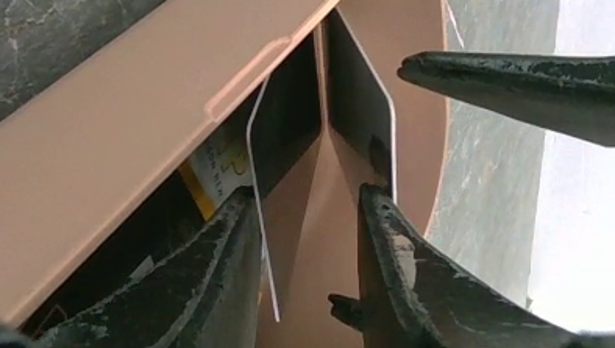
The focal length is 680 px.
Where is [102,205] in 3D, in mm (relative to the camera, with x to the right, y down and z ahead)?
(-27, 4, 90)

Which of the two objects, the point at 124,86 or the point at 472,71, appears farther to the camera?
the point at 472,71

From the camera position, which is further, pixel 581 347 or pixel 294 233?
pixel 294 233

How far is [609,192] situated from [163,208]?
682 mm

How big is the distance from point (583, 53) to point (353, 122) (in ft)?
1.919

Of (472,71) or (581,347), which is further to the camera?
(472,71)

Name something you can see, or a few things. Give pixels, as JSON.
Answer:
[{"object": "upright card", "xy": [284, 127]}]

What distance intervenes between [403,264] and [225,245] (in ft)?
0.090

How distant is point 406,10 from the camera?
0.199 meters

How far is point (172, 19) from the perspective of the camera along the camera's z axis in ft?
0.437

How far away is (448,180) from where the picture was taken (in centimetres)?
39.7

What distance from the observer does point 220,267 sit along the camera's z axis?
0.319ft

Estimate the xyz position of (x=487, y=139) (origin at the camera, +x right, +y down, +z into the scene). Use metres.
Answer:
(0.126, -0.025, 0.471)

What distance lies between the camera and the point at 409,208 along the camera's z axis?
0.217m

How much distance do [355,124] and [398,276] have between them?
105 millimetres

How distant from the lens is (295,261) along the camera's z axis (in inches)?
8.03

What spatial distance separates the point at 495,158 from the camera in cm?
50.4

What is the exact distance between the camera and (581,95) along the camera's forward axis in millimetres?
137
